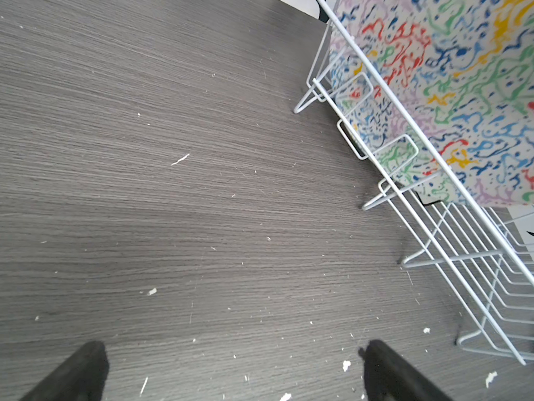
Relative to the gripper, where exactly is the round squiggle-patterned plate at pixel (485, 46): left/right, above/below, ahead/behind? right: 225 millimetres, up: 96 millimetres, forward: 202 millimetres
